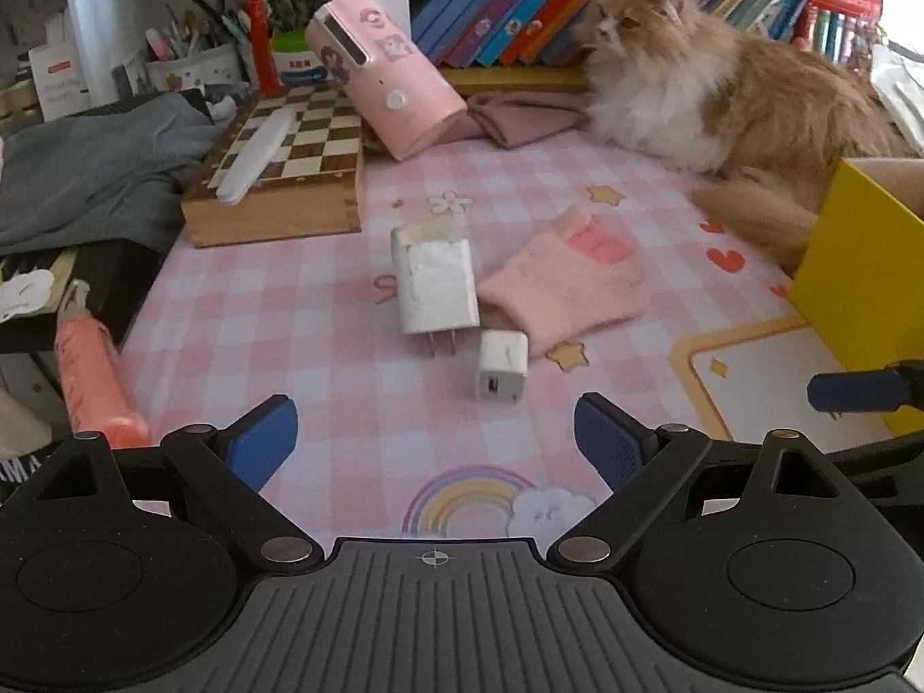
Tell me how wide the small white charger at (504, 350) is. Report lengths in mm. 25 mm.
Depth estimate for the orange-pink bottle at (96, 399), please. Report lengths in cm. 22.1 cm.
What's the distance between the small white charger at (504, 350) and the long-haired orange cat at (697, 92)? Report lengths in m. 0.376 m.
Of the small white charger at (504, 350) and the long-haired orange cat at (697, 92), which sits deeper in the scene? The long-haired orange cat.
